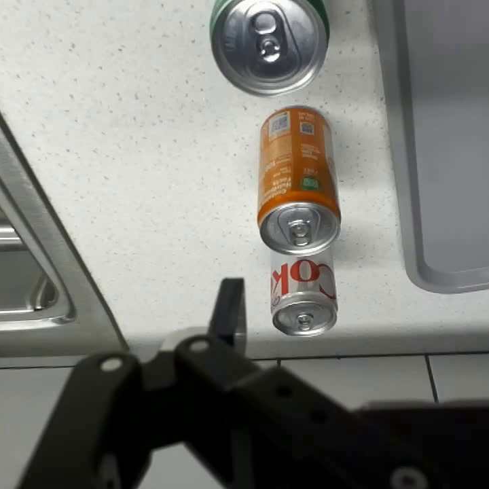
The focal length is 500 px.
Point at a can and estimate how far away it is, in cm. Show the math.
Position in the image: (267, 34)
Edges: (212, 47), (327, 47)
Size in the image = 327 − 212 = 115 px
Actual size ≈ 5.4 cm
Depth = focal length × actual size / size in the image = 500 × 5.4 / 115 = 23.5 cm
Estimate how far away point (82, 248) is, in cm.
50.1
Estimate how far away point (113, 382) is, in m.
0.100
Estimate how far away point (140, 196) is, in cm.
44.8
